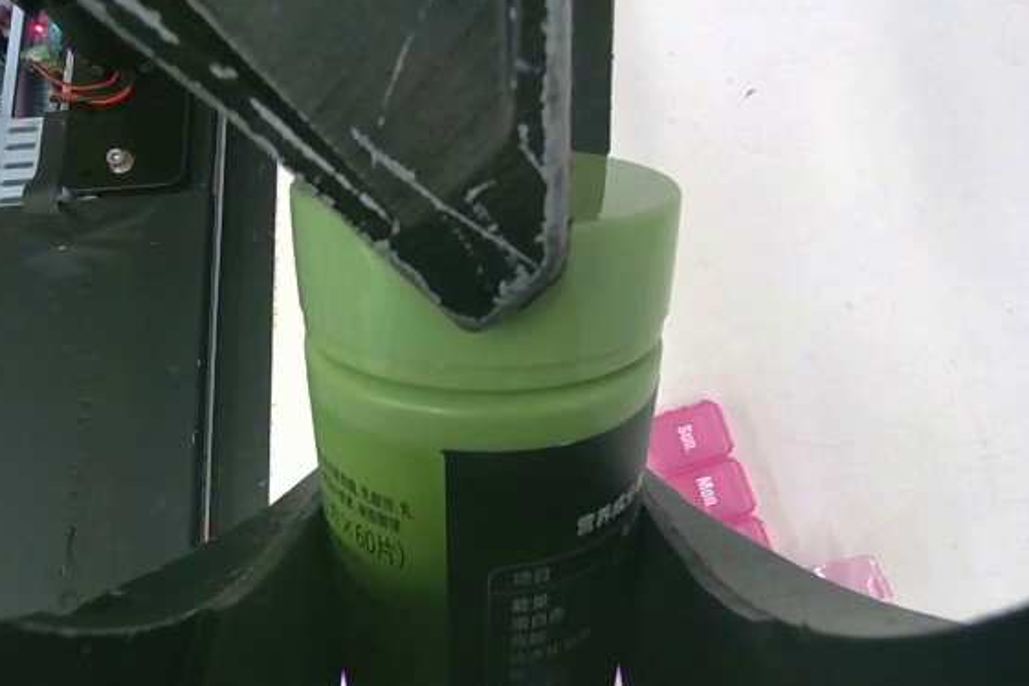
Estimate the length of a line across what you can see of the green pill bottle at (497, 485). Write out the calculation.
True size ≈ 4.4 cm
Edge pixels: (323, 485), (639, 485)
Size in pixels = 639 − 323 = 316 px
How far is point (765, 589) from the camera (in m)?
0.078
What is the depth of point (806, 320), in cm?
37.2
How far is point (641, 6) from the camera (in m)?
0.423
